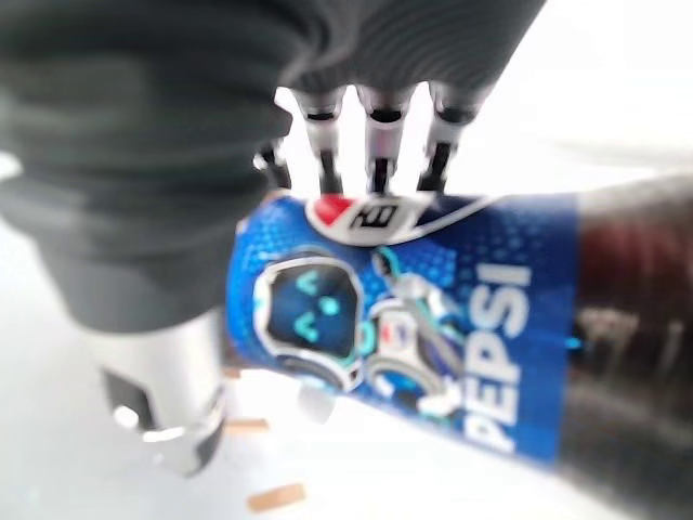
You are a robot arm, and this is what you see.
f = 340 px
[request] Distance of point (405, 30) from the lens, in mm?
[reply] approximately 69mm
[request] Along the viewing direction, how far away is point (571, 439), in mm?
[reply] approximately 69mm
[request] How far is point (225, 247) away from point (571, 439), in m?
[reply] approximately 0.080m
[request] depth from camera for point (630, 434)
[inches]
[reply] approximately 2.4in
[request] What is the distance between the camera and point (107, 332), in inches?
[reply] approximately 2.7in
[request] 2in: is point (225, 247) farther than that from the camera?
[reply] yes
